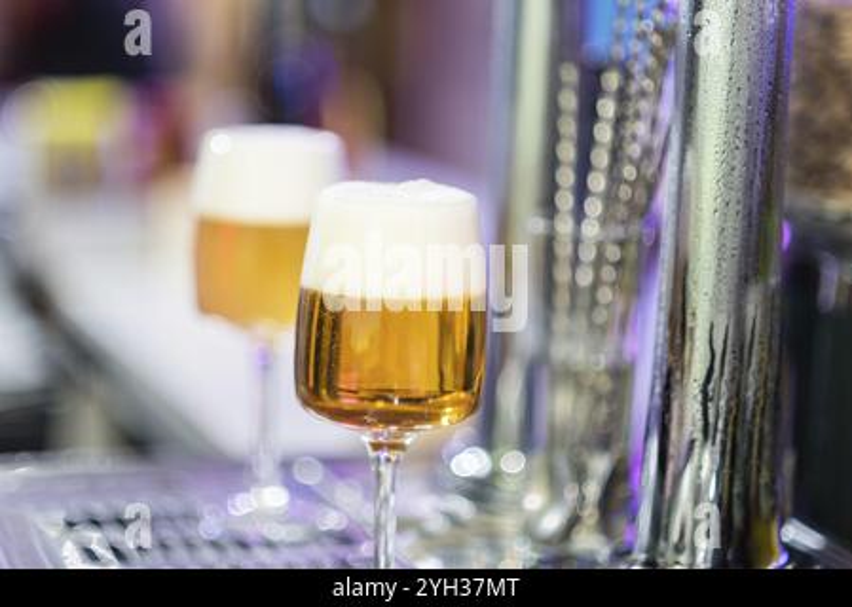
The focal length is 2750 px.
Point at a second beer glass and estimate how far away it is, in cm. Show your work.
Pixel: (257, 258)
Edge pixels: (257, 520), (260, 126)
Apparent size = √((260 - 257)² + (520 - 126)²) = 394 px
Actual size ≈ 19.1 cm
Distance from the camera = focal length × actual size / apparent size = 2750 × 19.1 / 394 = 133.3 cm
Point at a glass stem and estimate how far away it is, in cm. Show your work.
Pixel: (266, 418)
Edge pixels: (264, 486), (266, 338)
Apparent size = √((266 - 264)² + (486 - 338)²) = 148 px
Actual size ≈ 7.2 cm
Distance from the camera = focal length × actual size / apparent size = 2750 × 7.2 / 148 = 133.8 cm
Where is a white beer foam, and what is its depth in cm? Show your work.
Pixel: (395, 243)
Edge pixels: (308, 239), (484, 249)
Apparent size = √((484 - 308)² + (249 - 239)²) = 176 px
Actual size ≈ 6.8 cm
Distance from the camera = focal length × actual size / apparent size = 2750 × 6.8 / 176 = 106.2 cm
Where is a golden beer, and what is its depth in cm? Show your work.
Pixel: (391, 321)
Edge pixels: (380, 568), (399, 184)
Apparent size = √((399 - 380)² + (568 - 184)²) = 384 px
Actual size ≈ 14.6 cm
Distance from the camera = focal length × actual size / apparent size = 2750 × 14.6 / 384 = 104.6 cm
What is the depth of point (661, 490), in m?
1.07
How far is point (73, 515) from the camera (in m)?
1.25
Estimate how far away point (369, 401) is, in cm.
104.2
